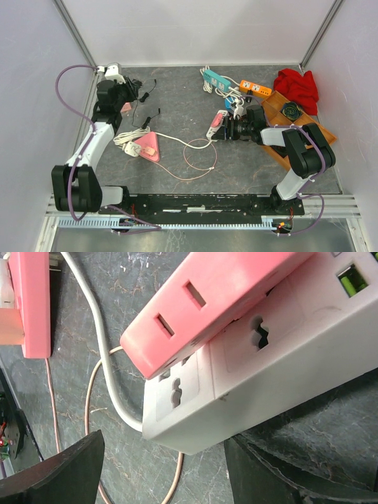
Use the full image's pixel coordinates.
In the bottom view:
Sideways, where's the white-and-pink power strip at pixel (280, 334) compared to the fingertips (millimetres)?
40 mm to the right
